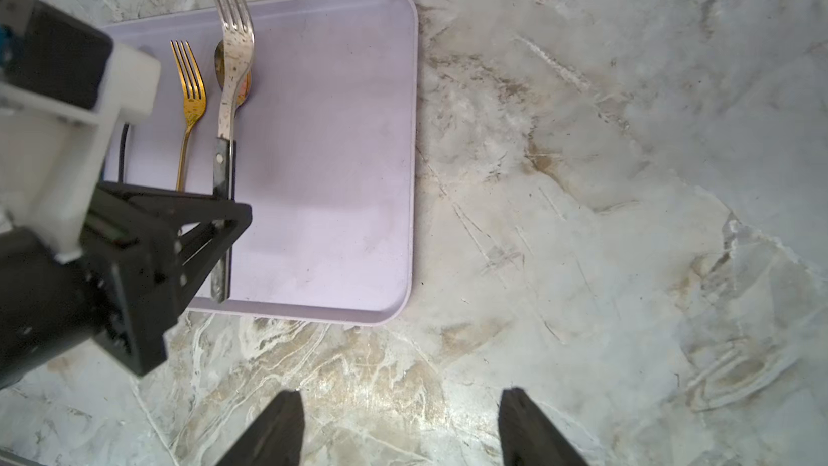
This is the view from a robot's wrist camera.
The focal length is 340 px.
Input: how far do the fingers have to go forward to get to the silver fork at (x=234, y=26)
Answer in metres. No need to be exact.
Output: around 0.20 metres
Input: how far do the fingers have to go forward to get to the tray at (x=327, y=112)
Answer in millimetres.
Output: around 248 millimetres
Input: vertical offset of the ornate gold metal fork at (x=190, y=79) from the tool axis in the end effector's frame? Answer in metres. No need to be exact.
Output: 0.05 metres up
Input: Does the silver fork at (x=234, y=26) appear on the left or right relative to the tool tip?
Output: left
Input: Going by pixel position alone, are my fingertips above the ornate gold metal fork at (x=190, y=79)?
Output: no
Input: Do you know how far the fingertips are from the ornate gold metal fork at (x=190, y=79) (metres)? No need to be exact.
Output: around 0.36 metres
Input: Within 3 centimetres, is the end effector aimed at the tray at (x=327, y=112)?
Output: no
